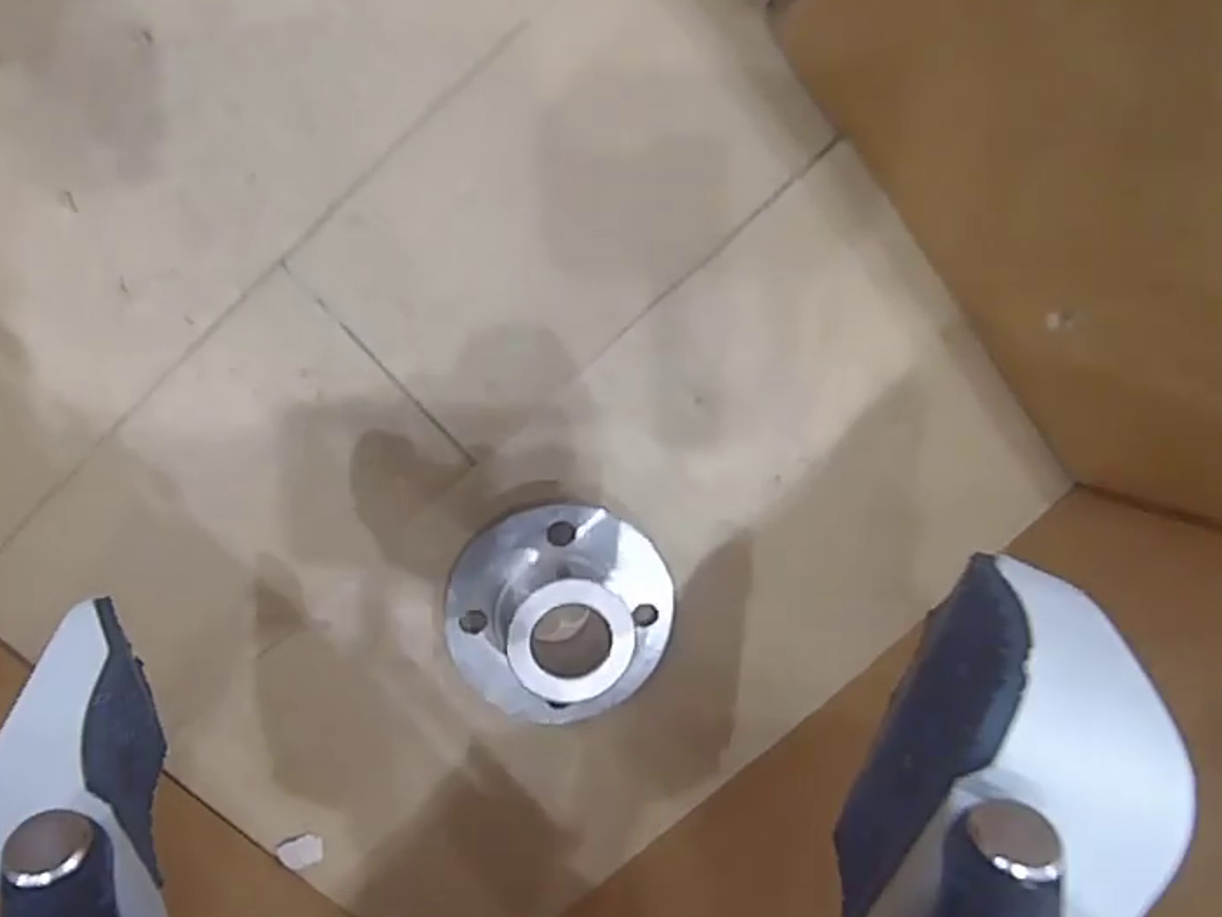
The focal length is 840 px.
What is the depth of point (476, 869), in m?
0.230
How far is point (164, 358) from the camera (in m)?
0.181
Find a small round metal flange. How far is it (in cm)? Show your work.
Position in the image: (497, 579)
Edge pixels: (454, 664), (661, 560)
Size in the image = √((661 − 454)² + (664 − 560)²) = 232 px
Real size ≈ 5.6 cm
Depth = focal length × real size / size in the image = 840 × 5.6 / 232 = 20.3 cm
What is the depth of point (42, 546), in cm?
19.0
